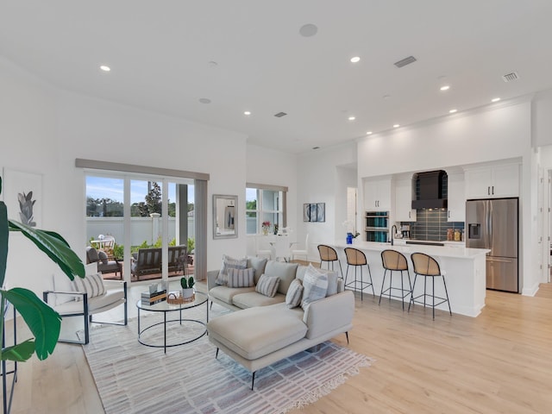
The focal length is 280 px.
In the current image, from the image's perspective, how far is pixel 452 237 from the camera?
665 cm

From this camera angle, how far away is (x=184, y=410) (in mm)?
2262

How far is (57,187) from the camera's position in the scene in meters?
4.99

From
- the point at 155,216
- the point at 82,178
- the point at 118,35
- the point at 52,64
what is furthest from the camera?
the point at 155,216

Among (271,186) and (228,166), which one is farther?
(271,186)

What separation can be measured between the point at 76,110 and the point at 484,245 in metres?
8.37

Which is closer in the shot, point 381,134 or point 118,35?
point 118,35

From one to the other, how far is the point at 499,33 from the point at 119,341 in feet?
19.5

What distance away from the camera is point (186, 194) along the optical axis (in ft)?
22.4

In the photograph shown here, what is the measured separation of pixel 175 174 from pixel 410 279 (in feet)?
17.2

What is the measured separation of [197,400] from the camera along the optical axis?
7.80 feet

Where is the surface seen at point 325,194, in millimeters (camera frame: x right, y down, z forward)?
(1606, -405, 9125)

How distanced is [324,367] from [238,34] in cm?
389

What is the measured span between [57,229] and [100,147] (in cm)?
171

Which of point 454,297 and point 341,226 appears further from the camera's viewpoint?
point 341,226

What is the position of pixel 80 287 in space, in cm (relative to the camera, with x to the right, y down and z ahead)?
(-254, 105, 366)

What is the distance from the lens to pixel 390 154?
7.25 m

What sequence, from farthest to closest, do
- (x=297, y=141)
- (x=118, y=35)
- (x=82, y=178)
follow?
(x=297, y=141) > (x=82, y=178) > (x=118, y=35)

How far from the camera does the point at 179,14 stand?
10.1 ft

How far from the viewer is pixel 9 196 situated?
161 inches

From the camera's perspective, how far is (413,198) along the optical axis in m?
7.42

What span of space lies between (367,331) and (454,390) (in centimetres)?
129

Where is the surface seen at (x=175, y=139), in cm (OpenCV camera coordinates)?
(-230, -155, 646)
